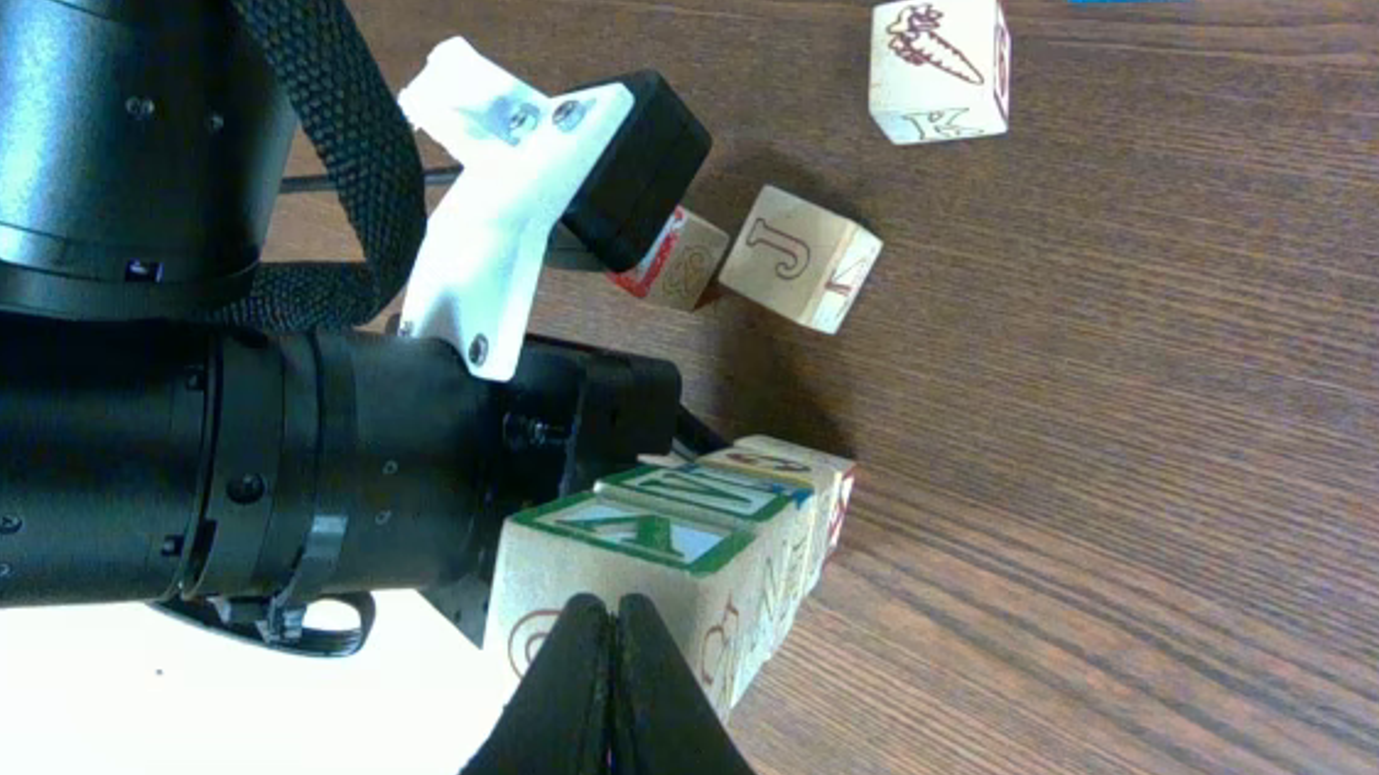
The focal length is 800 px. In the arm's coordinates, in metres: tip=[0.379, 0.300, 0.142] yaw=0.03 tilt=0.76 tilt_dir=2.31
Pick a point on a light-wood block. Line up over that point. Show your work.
Light-wood block: pixel (803, 256)
Where the gripper would land: (899, 525)
Offset right in the picture: about -0.015 m
Offset up in the picture: about 0.073 m
Picture right, in the arm's axes = (cos(yaw), sin(yaw)) = (cos(0.03), sin(0.03)) = (1.000, 0.030)
Picture up, in the arm's axes = (-sin(yaw), cos(yaw)) = (-0.030, 1.000)
Move = offset right * picture right + offset up * picture up = -0.015 * (1.000, 0.030) + 0.073 * (-0.030, 1.000) = (-0.017, 0.073) m
New position = tip + move = (0.379, 0.300) + (-0.017, 0.073) = (0.362, 0.373) m
Length of the move = sqrt((-0.017)^2 + 0.073^2) = 0.075 m
Lined up before the move (within 0.02 m)? 0.075 >= 0.02, so no
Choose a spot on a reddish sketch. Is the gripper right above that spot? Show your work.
Reddish sketch: pixel (923, 50)
Where the gripper would land: (899, 525)
Offset right in the picture: about 0.019 m
Offset up in the picture: about 0.122 m
Picture right, in the arm's axes = (cos(yaw), sin(yaw)) = (cos(0.03), sin(0.03)) = (1.000, 0.030)
Picture up, in the arm's axes = (-sin(yaw), cos(yaw)) = (-0.030, 1.000)
Move = offset right * picture right + offset up * picture up = 0.019 * (1.000, 0.030) + 0.122 * (-0.030, 1.000) = (0.015, 0.123) m
New position = tip + move = (0.379, 0.300) + (0.015, 0.123) = (0.394, 0.423) m
Length of the move = sqrt(0.015^2 + 0.123^2) = 0.124 m
Lined up (within 0.02 m)? 0.124 >= 0.02, so no
